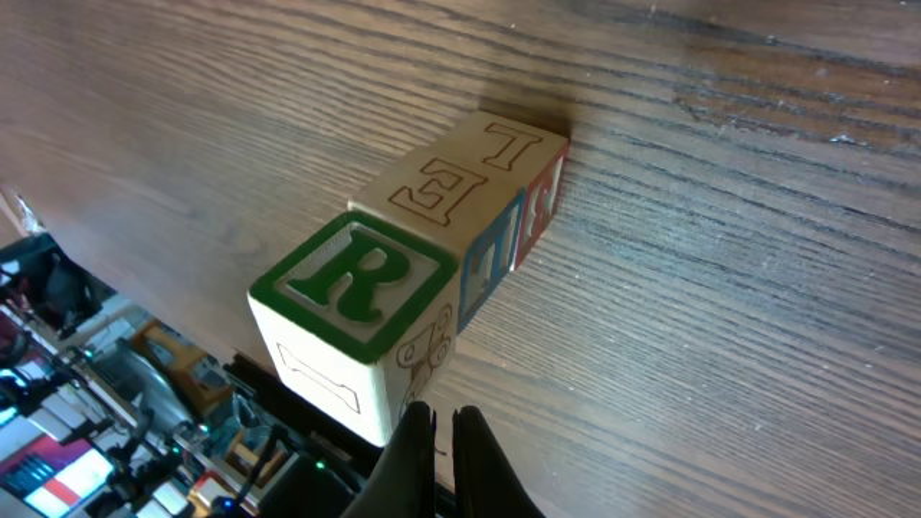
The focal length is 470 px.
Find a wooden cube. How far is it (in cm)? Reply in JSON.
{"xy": [353, 302], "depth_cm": 8.5}
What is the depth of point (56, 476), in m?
2.214
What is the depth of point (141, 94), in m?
0.251
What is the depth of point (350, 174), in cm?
19.4
